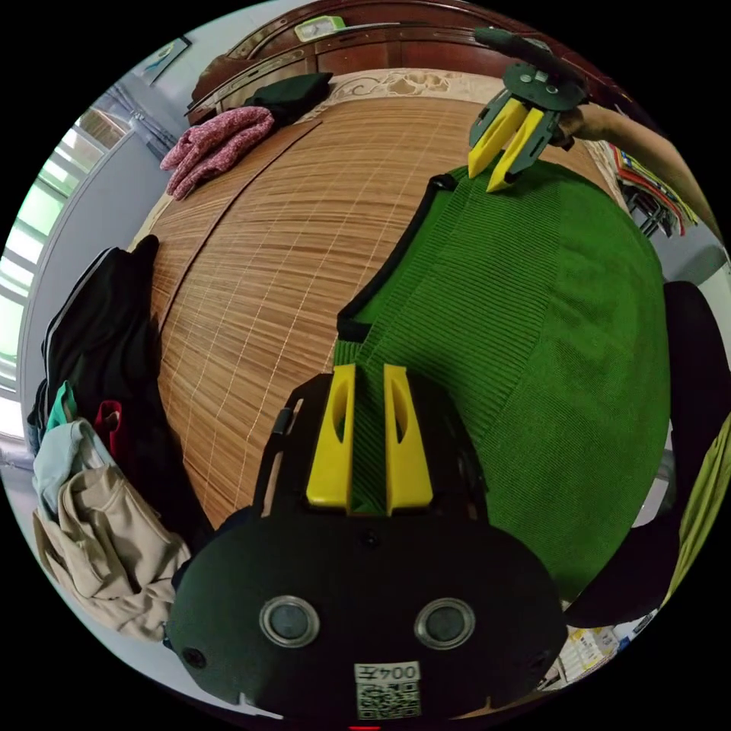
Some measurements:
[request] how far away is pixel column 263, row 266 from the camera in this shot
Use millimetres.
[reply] roughly 322 mm
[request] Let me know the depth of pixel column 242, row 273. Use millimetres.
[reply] roughly 330 mm
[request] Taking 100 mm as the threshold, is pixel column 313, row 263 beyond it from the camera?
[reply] yep
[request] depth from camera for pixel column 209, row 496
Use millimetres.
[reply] roughly 284 mm
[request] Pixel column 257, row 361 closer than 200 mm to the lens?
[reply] nope
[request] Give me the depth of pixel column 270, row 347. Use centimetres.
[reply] roughly 29.3 cm
